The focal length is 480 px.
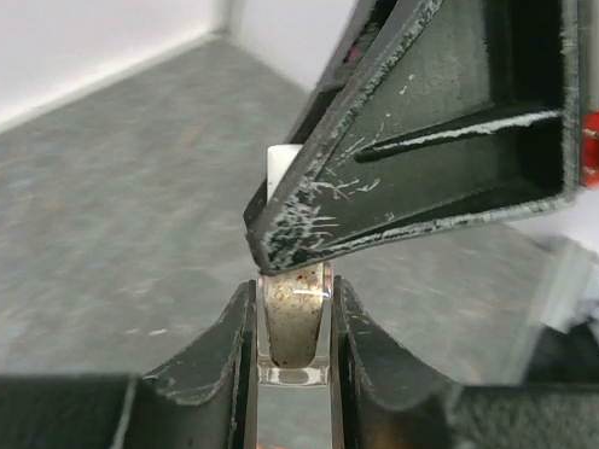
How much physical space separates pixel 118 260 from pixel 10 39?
324 mm

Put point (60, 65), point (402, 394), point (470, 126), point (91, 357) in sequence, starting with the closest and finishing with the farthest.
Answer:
point (402, 394) → point (470, 126) → point (91, 357) → point (60, 65)

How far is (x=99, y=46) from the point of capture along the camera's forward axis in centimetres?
73.4

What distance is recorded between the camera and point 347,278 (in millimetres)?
618

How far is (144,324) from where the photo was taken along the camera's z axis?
1.678 feet

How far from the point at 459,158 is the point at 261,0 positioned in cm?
83.3

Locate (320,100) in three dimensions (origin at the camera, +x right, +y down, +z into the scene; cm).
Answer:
(0.5, -3.2, 12.3)

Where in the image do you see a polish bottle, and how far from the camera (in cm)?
(294, 330), 12.5 cm

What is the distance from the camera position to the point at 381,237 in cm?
12.2

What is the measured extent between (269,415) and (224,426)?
1.484 ft

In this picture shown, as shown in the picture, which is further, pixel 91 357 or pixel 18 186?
pixel 18 186

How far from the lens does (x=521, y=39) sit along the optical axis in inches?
4.20

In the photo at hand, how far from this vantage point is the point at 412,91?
110mm

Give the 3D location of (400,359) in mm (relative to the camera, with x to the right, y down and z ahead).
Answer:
(20, 27, 93)

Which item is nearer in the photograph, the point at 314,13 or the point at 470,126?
the point at 470,126

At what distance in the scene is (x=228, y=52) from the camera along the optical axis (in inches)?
33.94

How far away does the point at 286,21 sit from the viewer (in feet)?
2.774

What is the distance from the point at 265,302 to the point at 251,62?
0.808 m
